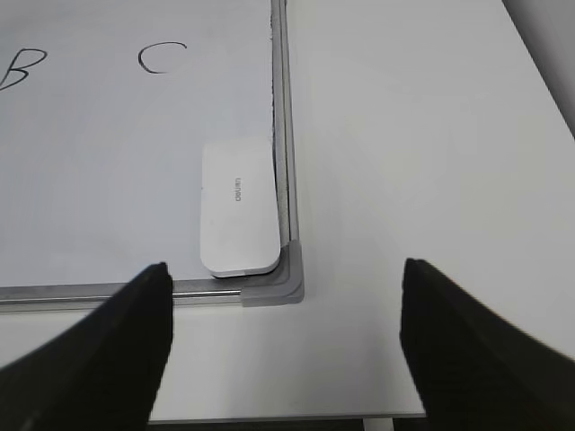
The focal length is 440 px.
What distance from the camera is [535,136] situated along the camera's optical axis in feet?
1.398

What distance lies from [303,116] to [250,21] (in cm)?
17.2

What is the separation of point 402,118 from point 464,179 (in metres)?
0.089

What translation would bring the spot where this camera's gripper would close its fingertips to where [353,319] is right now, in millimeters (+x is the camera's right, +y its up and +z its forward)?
(49, -64, 207)

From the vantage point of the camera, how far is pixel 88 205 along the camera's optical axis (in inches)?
15.26

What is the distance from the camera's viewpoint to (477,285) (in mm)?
340

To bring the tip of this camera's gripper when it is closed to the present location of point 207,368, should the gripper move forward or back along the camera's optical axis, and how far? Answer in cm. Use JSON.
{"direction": "forward", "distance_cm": 19.0}

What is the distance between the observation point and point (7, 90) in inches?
18.82

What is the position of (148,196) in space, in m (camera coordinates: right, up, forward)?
(-0.125, 0.003, 0.391)

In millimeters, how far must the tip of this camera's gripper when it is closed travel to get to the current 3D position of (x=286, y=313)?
219

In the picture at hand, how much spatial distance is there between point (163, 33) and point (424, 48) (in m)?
0.306

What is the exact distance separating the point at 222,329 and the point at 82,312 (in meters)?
0.109

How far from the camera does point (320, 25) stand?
538 millimetres

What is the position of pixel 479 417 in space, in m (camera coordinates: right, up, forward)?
(0.034, -0.039, 0.079)

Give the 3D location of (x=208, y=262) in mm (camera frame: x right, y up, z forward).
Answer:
(-61, -48, 332)

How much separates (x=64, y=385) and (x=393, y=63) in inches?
19.19

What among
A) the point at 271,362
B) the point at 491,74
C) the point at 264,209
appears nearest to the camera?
the point at 271,362

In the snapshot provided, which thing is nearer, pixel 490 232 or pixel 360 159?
pixel 490 232

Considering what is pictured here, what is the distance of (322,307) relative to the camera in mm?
334

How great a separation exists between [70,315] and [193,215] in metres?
0.119

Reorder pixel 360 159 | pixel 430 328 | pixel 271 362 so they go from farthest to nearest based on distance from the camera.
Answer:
pixel 360 159 → pixel 271 362 → pixel 430 328

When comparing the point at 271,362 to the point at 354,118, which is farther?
the point at 354,118

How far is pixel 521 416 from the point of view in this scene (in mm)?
64

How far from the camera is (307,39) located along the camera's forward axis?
52.4 centimetres

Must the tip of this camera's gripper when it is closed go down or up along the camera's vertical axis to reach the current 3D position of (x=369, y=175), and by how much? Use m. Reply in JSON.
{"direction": "up", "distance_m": 0.047}

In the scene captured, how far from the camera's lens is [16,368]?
0.072m

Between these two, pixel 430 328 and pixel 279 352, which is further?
pixel 279 352
